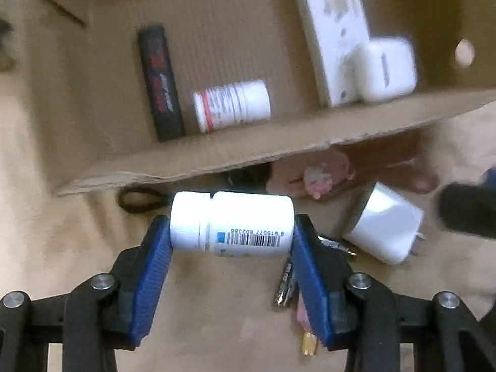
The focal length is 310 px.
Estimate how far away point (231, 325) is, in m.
0.169
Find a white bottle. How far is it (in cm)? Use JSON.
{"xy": [227, 224], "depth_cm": 11.0}
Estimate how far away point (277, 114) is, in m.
0.212
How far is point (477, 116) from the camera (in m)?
0.217
